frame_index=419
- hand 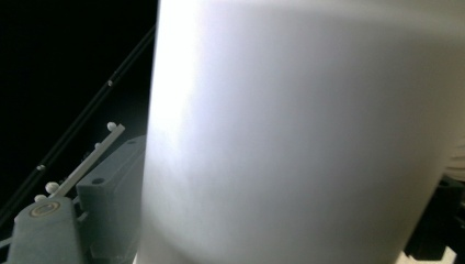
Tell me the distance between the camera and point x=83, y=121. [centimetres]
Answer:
109.1
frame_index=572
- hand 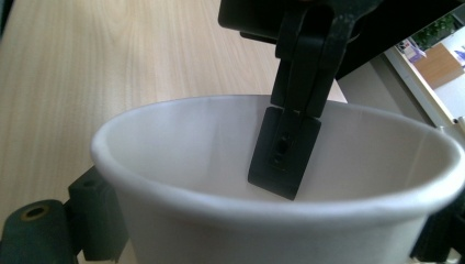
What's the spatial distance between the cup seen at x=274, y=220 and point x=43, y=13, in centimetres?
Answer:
24.9
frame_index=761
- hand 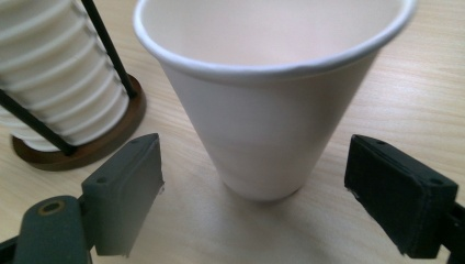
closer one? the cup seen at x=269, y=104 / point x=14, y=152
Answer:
cup seen at x=269, y=104
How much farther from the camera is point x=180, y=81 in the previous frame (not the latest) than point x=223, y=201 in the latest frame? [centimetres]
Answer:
10.3
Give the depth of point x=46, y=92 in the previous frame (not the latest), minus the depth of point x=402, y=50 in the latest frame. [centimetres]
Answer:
-5.9
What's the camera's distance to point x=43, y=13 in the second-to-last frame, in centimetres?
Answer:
19.4
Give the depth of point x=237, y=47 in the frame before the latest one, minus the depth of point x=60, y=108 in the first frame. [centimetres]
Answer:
-68.1
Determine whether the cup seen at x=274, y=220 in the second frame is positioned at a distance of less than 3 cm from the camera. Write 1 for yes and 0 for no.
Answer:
0
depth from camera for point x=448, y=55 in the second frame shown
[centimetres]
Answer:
353.9
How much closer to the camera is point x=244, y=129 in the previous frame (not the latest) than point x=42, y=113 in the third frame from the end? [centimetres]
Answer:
88.3
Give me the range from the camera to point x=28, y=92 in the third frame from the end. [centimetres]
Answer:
98.1
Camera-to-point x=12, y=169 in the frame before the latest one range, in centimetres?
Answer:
13.2
